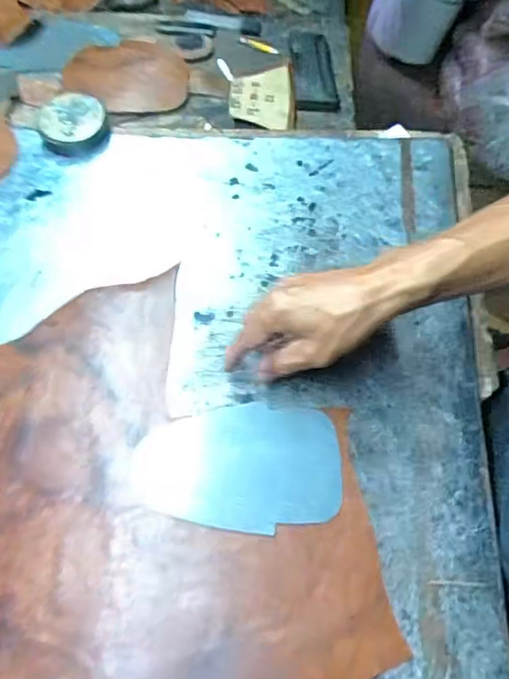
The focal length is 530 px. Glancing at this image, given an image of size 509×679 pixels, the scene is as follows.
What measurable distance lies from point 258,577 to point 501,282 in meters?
0.28

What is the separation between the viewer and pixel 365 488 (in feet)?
1.40

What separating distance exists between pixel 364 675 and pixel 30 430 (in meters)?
0.31

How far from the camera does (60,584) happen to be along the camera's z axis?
390 mm

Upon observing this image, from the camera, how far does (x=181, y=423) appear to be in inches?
17.70

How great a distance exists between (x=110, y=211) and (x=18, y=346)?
0.17 metres

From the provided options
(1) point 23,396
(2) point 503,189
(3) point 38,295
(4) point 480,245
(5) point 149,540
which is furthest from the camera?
(2) point 503,189

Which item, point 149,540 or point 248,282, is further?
point 248,282

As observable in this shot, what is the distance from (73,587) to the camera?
389 mm

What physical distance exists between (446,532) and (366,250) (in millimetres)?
270

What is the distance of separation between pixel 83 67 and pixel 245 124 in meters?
0.23

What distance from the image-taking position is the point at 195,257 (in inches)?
20.86

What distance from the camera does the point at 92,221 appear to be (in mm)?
550

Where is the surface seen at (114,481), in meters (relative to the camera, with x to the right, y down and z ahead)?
(-0.112, 0.113, 0.427)

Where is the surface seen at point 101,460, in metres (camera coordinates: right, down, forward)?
(-0.124, 0.098, 0.435)

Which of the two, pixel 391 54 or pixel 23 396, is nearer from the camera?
pixel 23 396

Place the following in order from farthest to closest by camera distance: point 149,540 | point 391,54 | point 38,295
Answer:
point 391,54 > point 38,295 > point 149,540

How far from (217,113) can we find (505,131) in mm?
1213

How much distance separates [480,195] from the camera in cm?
167.9

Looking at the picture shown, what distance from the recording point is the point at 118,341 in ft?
1.60

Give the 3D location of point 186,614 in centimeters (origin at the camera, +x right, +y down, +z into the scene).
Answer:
(-4.9, 19.8, 38.4)

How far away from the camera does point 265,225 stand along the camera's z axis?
555 mm
